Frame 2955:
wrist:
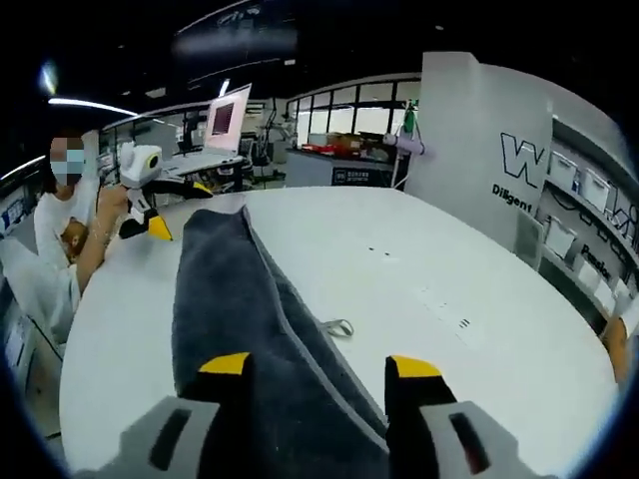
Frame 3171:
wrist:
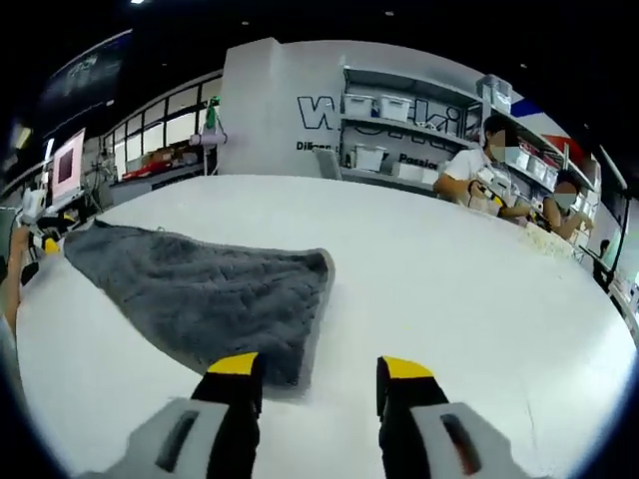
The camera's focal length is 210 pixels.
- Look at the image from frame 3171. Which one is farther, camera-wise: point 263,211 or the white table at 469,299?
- point 263,211
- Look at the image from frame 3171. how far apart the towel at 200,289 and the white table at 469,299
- 12.4 in
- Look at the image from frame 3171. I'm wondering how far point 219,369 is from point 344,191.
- 28.3 in
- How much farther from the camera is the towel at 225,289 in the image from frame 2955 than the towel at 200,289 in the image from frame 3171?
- 3.2 in
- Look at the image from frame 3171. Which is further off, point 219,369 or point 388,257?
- point 388,257
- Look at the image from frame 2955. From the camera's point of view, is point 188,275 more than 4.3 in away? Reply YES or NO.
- YES
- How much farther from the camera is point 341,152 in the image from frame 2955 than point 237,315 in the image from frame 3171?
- 75.6 in
